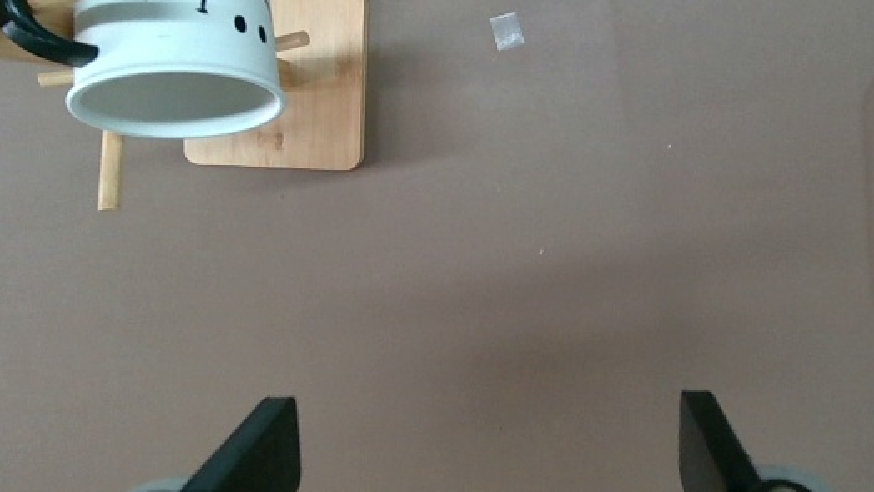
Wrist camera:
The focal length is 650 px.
Which image direction, right or left, takes a centred tool away from the cup? Format: JSON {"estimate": "right"}
Would a small move of the gripper to the camera's right take it farther from the cup? Format: JSON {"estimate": "yes"}
